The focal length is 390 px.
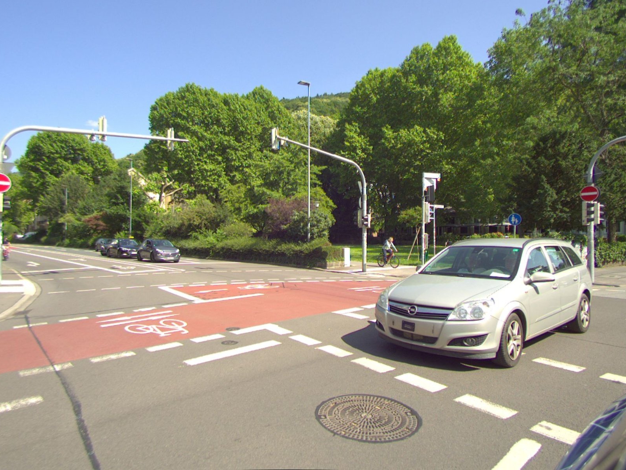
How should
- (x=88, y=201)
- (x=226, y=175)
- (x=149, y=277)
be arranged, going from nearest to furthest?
(x=149, y=277) → (x=88, y=201) → (x=226, y=175)

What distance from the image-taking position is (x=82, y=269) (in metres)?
18.3

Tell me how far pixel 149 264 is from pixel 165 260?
366 centimetres

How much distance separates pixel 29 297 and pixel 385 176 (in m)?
59.5

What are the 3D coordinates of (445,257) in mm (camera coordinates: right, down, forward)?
(2051, 342, 6199)

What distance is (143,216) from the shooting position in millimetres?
41131

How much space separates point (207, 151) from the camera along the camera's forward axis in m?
67.9

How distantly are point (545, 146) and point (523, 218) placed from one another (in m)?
4.65

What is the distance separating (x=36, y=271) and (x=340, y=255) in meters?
15.3

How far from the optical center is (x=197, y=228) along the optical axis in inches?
1340

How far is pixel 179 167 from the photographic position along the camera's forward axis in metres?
67.6

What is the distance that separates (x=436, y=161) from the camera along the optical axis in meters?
59.2

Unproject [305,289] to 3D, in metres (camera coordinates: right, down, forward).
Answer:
(-0.23, 1.51, 11.32)

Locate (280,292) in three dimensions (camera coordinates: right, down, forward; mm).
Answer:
(-894, 1505, 10513)

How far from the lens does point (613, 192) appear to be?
19522 mm

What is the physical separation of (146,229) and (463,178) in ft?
158

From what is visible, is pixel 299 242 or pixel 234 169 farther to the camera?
pixel 234 169

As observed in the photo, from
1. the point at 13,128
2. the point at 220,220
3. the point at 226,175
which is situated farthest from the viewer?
the point at 226,175

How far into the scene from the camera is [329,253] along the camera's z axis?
70.6 ft

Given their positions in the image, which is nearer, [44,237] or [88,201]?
[88,201]

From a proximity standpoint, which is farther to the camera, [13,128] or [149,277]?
[149,277]

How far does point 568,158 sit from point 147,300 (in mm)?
21477

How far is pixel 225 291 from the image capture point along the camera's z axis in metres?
10.9
